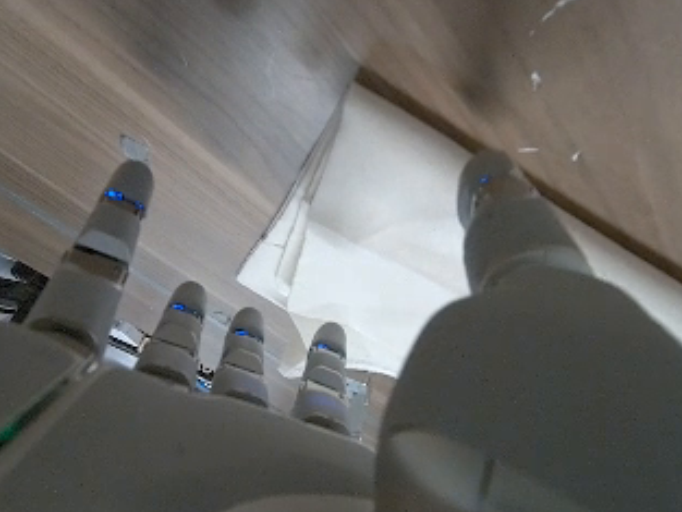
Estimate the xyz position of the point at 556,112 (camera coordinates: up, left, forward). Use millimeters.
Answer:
(39, -63, 145)

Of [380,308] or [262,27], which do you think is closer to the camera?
[262,27]

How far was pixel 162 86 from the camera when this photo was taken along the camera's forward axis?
206mm

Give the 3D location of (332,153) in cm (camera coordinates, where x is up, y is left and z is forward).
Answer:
(3.3, 0.3, 17.4)

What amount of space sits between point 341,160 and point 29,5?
0.459ft

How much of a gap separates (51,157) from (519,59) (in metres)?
0.29

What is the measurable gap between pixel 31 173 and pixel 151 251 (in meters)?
0.10

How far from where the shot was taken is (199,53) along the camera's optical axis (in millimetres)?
182

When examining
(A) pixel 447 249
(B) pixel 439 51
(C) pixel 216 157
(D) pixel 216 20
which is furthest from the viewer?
(C) pixel 216 157

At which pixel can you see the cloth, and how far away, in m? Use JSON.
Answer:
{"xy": [388, 210], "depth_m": 0.185}

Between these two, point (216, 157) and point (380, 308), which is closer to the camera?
point (216, 157)

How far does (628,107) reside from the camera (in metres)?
0.14

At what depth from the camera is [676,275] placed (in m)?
0.18

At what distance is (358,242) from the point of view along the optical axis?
208mm

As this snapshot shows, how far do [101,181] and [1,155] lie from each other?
3.59 inches

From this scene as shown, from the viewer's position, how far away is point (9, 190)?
0.40 metres

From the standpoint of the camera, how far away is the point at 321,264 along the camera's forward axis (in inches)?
9.95

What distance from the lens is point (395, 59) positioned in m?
0.15
